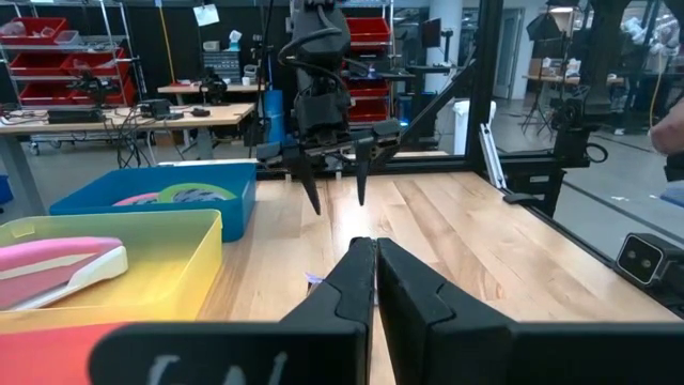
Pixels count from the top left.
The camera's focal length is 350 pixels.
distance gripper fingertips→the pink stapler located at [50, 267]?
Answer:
approximately 40.7 centimetres
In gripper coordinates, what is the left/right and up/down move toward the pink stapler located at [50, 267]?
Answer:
left by 31.8 centimetres, then down by 13.7 centimetres
